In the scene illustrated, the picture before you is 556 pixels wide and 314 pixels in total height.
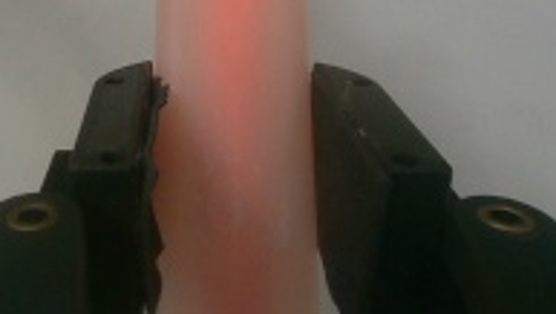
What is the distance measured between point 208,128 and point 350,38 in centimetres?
13.5

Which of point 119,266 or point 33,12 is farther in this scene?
point 33,12

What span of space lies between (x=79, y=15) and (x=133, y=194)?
161 mm

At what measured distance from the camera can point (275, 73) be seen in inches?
3.40

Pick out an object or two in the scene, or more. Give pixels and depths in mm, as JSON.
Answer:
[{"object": "highlighter", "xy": [231, 116], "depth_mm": 83}]

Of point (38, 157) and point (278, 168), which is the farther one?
point (38, 157)

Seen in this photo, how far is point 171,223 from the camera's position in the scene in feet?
0.271

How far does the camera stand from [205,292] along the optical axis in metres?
0.084

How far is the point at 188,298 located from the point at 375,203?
0.090 ft

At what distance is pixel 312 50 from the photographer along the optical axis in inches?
8.13

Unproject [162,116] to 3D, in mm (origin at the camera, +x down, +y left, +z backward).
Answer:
(-5, 15, -81)

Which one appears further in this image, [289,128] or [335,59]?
[335,59]

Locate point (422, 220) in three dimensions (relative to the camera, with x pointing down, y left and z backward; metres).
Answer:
(0.007, -0.016, -0.076)

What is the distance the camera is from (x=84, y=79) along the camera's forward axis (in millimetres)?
200

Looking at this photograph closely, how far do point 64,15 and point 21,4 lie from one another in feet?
0.062

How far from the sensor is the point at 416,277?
0.259 feet

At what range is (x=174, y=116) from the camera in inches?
3.20

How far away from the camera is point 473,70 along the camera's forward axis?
0.204 metres
